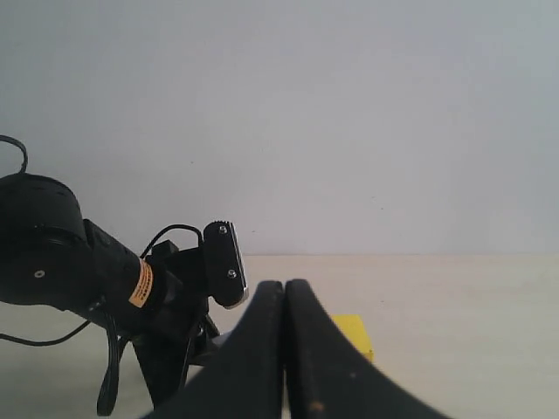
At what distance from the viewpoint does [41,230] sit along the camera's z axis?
0.865 feet

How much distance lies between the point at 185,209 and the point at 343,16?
375mm

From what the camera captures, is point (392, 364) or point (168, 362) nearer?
point (168, 362)

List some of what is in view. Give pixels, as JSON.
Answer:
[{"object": "cube", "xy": [356, 336]}]

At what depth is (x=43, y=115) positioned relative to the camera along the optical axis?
0.647m

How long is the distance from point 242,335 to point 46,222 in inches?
8.98

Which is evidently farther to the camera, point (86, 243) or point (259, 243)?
point (259, 243)

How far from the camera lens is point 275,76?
2.090 ft

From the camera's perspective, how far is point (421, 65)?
63.2 centimetres

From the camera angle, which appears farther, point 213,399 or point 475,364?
point 475,364

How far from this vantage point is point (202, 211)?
69.4 centimetres

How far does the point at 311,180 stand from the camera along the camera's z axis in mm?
679

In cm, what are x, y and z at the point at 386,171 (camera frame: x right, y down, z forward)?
(16.9, -3.2, 67.4)

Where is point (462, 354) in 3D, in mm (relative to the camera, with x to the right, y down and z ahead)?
(201, 178, 475)

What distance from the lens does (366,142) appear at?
662 mm

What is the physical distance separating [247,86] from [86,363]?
1.363 ft

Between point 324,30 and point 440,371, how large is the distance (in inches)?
18.25

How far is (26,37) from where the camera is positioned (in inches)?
24.42
